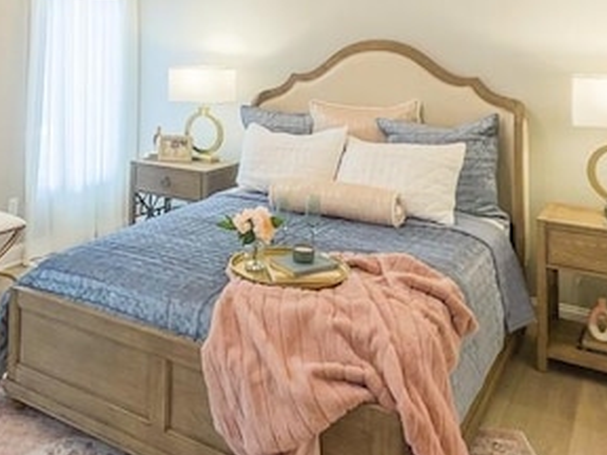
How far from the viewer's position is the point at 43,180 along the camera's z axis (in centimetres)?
393

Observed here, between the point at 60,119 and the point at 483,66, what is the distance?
101 inches

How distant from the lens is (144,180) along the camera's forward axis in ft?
13.1

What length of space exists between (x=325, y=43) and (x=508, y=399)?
218 cm

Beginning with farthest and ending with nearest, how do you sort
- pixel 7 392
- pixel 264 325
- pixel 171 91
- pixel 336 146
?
pixel 171 91 > pixel 336 146 > pixel 7 392 > pixel 264 325

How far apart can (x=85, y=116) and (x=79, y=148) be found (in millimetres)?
224

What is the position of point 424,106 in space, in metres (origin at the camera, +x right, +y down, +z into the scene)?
(0.62, -0.66, 3.57)

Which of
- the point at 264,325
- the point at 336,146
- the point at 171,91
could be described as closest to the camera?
the point at 264,325

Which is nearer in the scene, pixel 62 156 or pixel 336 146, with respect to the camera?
pixel 336 146

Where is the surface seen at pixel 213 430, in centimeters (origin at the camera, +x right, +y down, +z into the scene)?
(-27, 60, 191)

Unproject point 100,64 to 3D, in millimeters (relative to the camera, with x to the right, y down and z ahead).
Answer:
(-1423, -1148, 4216)

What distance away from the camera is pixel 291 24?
3.95 meters

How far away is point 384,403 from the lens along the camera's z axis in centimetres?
166

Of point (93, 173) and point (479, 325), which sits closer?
point (479, 325)

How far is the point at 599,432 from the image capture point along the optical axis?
8.74ft

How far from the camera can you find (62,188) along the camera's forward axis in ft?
13.4

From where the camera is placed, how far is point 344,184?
294cm

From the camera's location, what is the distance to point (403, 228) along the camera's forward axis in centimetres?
282

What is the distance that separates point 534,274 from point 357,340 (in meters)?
2.01

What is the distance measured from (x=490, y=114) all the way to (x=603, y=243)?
2.81 ft

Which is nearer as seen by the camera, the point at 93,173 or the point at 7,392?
the point at 7,392

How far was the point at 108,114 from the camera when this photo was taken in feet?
14.3

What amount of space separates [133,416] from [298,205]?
124 centimetres
